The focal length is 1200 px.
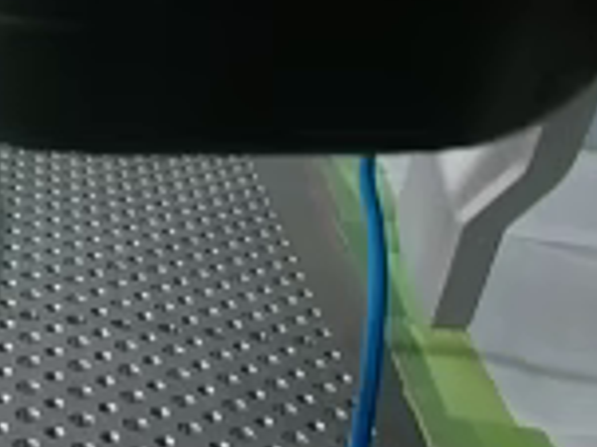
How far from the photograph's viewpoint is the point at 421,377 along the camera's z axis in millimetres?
516

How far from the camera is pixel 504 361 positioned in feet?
1.812

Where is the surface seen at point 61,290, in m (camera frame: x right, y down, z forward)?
(-0.105, 0.030, 0.525)

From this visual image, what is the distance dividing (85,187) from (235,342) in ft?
0.585

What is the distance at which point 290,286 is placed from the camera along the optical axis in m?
0.577

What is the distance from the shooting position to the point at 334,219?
0.679 metres

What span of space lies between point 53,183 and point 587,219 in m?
0.340

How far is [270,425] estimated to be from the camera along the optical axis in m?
0.456

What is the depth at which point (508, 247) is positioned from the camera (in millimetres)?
700

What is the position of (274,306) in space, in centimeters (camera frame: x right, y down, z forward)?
(-1.1, 3.8, 55.5)

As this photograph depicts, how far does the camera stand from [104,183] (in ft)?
2.163

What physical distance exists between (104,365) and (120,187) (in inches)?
8.12

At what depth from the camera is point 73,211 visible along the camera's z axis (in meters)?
0.613

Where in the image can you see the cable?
(357,421)

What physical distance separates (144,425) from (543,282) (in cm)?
29.4
